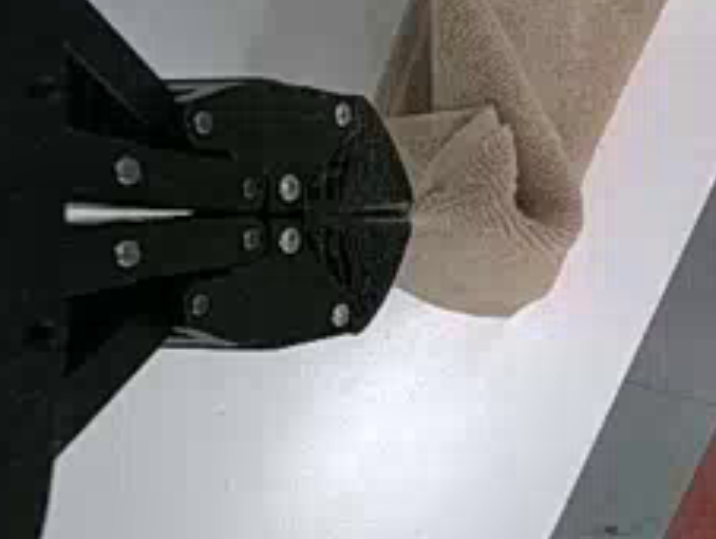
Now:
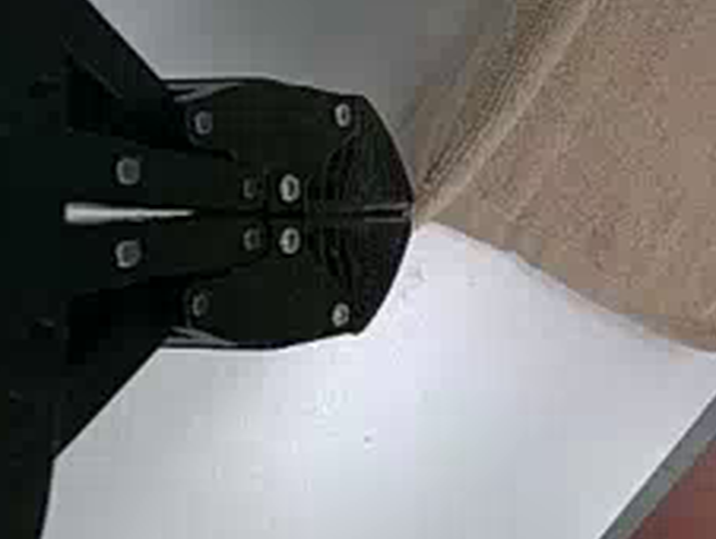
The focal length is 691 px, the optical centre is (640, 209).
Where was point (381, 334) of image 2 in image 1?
hidden
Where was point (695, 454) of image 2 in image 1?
out of view
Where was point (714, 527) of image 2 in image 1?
out of view
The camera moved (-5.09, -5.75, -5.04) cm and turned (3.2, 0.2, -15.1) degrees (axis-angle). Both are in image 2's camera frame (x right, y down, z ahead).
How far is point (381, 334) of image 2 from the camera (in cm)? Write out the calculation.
Same point in image 1: hidden, so can't triangulate
Estimated depth ≈ 29.2 cm
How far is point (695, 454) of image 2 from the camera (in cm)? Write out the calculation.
Same point in image 1: out of view, so can't triangulate
Estimated depth ≈ 214.6 cm
